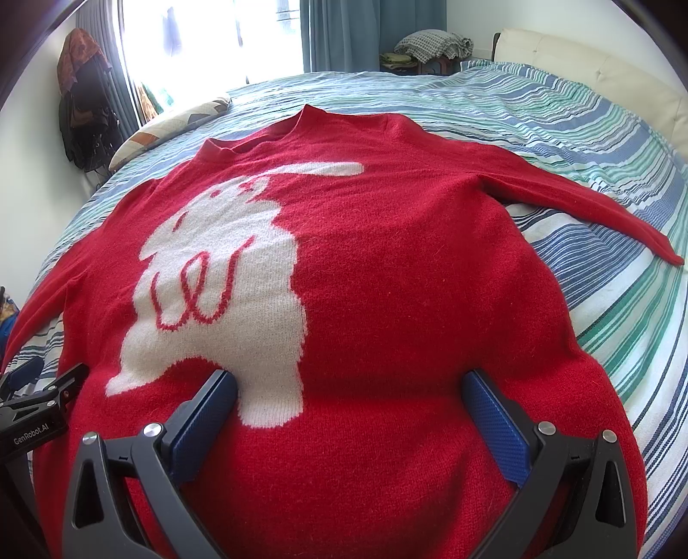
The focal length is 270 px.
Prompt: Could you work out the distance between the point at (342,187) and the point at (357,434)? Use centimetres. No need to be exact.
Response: 15 centimetres.

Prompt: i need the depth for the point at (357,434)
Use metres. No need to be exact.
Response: 0.08 metres.

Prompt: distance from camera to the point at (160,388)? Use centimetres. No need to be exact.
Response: 9 centimetres.

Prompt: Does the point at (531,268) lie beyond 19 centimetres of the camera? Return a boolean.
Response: False

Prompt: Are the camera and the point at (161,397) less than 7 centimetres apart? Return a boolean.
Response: False

